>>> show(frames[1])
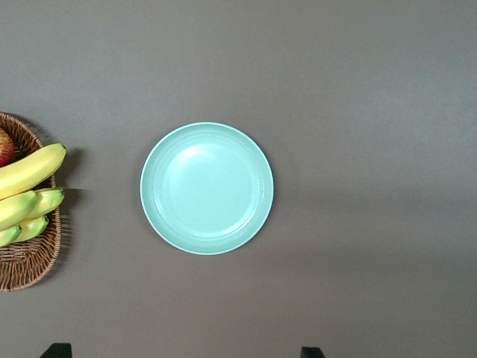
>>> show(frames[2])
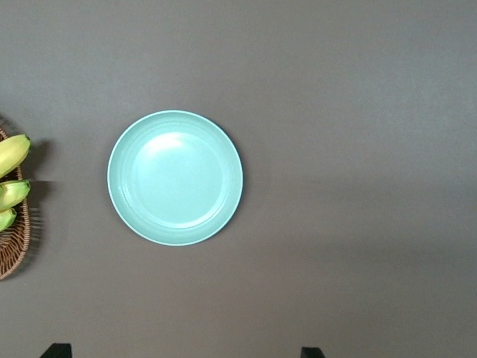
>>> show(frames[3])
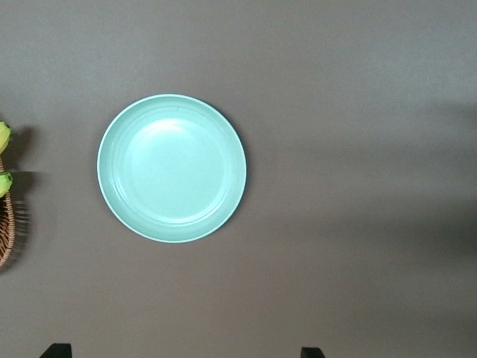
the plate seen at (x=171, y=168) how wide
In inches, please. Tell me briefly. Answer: Maybe 7.8 inches.
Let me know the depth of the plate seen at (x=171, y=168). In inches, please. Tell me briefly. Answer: About 21.0 inches from the camera.
